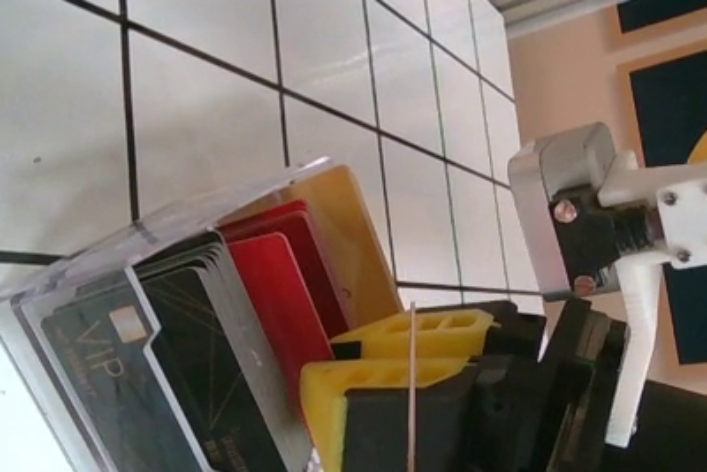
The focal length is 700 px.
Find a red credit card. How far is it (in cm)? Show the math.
Pixel: (266, 258)
Opposite edges: (263, 329), (315, 308)
Apparent size = √((315 - 263)² + (329 - 308)²) = 56 px
Actual size ≈ 2.0 cm
Distance = focal length · actual size / apparent size = 700 · 2.0 / 56 = 25.0 cm
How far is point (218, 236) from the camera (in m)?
0.229
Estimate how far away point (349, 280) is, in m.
0.283
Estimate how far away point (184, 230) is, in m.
0.224
